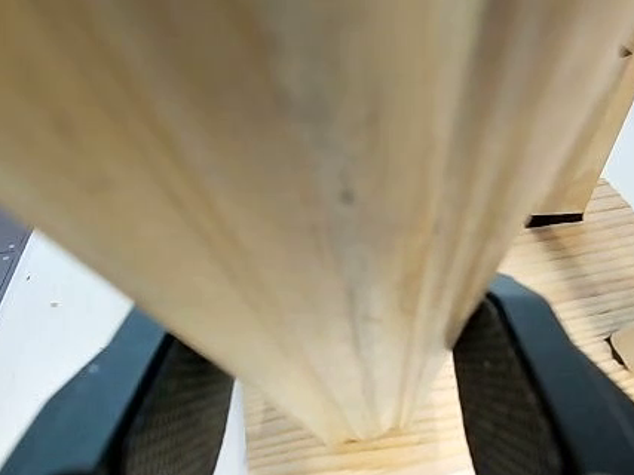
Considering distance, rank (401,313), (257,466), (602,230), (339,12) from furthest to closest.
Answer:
(602,230)
(257,466)
(401,313)
(339,12)

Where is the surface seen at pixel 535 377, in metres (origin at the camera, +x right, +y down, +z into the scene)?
(0.029, 0.019, 0.058)

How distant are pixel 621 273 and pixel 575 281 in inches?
0.91

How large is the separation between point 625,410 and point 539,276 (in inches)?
6.75

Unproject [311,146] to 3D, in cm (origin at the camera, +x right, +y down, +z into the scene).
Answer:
(-0.1, -1.1, 5.2)

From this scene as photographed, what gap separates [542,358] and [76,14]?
0.232 feet

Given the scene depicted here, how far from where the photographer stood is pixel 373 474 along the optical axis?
16.4 centimetres

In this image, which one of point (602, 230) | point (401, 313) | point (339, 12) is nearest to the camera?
point (339, 12)

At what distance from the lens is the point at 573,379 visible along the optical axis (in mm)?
58

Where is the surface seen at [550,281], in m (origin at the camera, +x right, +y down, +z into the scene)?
(0.114, 0.021, 0.210)

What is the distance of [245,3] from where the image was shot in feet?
0.16

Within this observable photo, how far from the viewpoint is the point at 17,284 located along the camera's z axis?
0.28 m

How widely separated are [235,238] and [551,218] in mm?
227

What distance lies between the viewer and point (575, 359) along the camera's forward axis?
2.36 inches

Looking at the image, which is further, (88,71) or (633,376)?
(633,376)

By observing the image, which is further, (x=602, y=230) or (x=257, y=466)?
(x=602, y=230)

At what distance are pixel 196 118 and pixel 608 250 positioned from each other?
0.763 feet

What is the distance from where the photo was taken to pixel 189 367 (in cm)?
7.1

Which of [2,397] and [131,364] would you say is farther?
[2,397]

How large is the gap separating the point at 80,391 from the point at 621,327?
0.20m

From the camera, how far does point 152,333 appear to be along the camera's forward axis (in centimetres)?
7.0

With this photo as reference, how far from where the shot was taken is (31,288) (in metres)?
0.28

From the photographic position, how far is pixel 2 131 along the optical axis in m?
0.06
